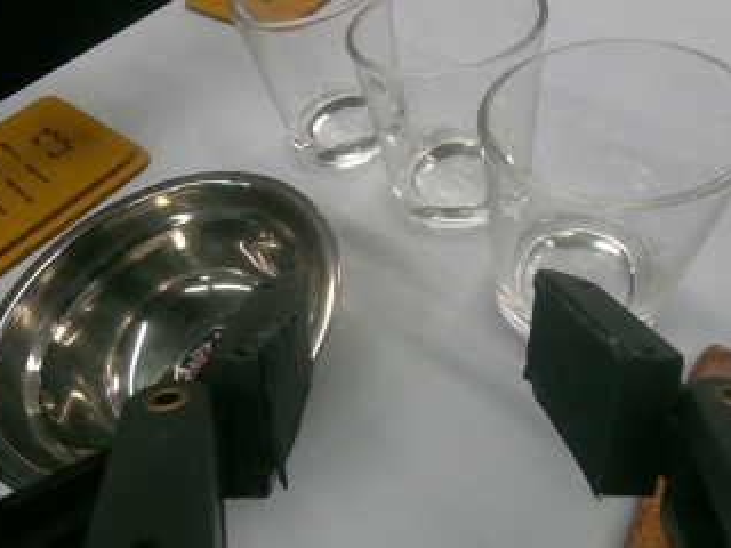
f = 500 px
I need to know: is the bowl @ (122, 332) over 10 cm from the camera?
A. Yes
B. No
A
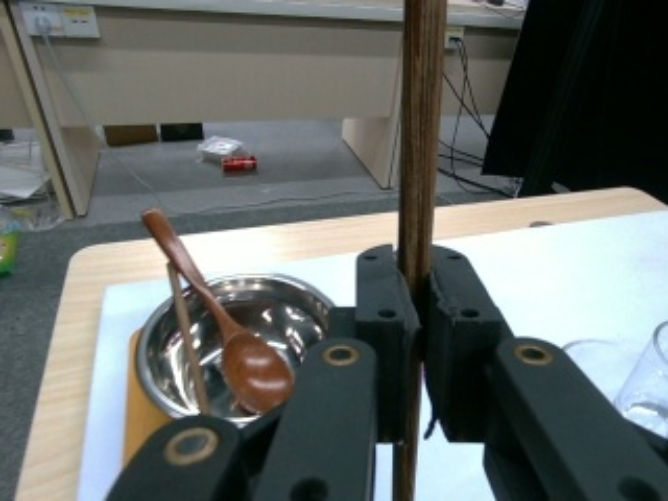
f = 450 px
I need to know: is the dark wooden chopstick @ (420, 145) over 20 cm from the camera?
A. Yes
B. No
B
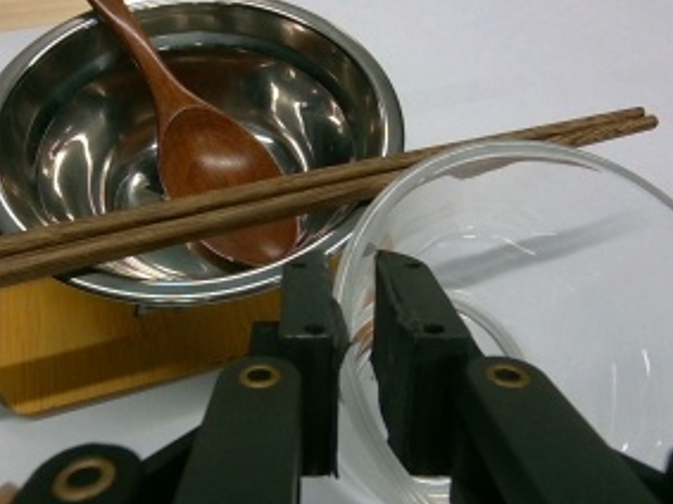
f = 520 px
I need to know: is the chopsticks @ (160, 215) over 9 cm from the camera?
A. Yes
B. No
A
